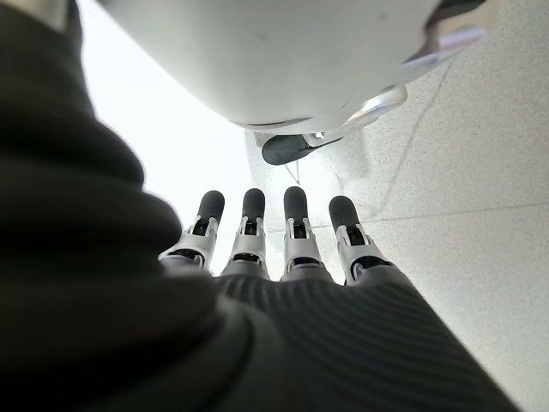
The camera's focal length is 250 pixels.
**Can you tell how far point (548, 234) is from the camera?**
0.537 m.

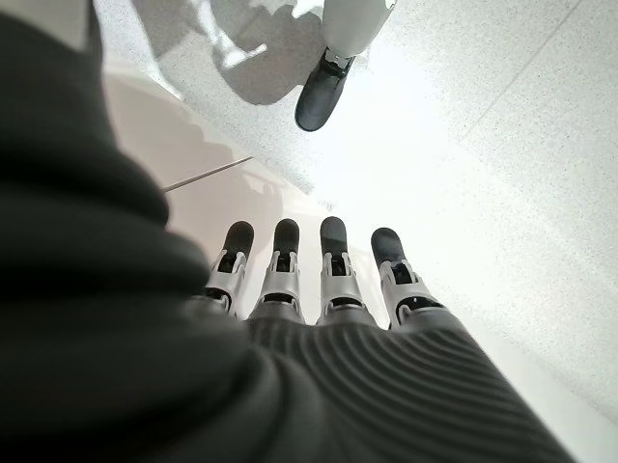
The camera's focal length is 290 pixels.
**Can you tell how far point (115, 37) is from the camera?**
0.497 m.

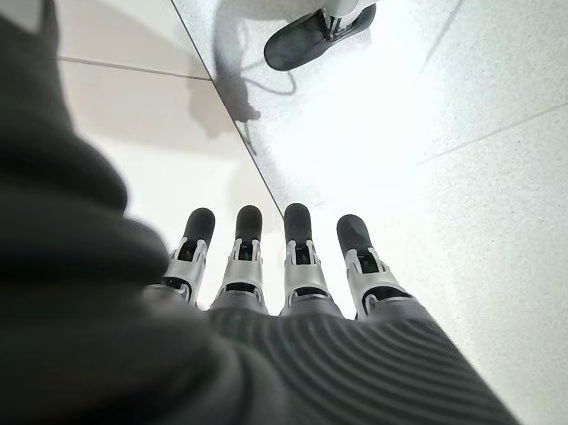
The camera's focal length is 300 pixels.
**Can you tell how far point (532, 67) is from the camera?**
0.505 m.

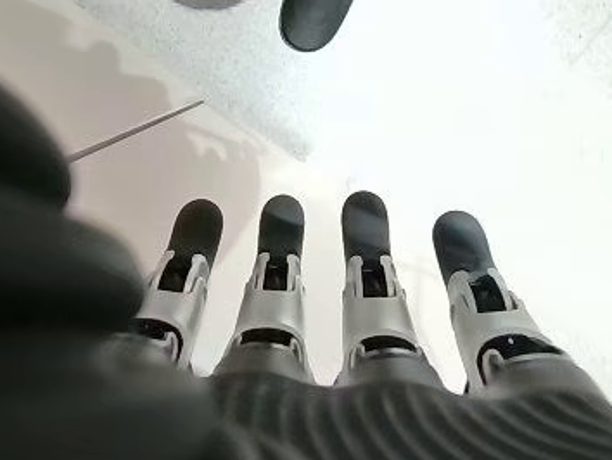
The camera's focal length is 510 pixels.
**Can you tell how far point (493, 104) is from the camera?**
0.556 m.

